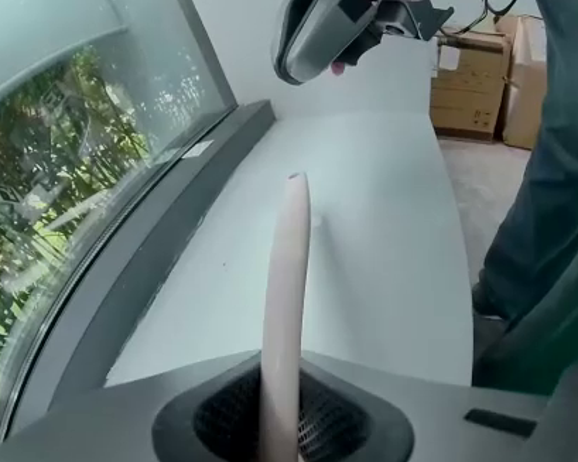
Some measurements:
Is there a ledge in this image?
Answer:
yes
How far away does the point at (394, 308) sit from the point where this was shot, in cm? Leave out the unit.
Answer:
14.2
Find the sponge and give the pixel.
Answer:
sponge not visible
